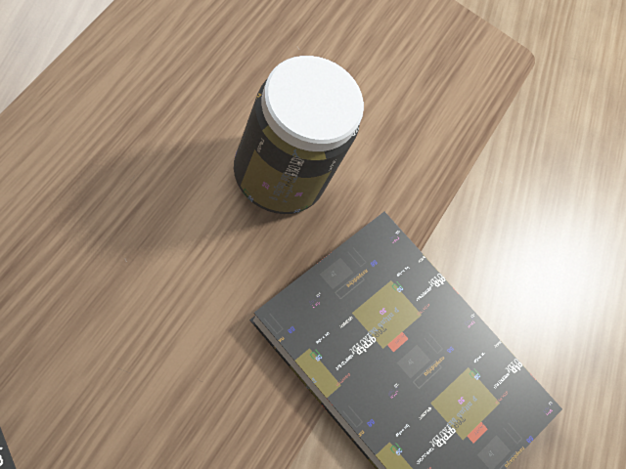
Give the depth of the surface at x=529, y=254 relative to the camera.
Around 742 millimeters

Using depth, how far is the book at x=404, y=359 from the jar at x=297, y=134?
Around 186 millimeters

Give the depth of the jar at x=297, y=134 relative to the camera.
Around 595 millimeters

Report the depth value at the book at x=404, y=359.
Around 657 millimeters

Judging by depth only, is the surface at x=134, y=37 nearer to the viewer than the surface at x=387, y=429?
No

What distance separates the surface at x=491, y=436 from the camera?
Around 650 millimeters

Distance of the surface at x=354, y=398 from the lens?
Around 635 millimeters

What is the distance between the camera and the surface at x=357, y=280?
Around 673 millimeters

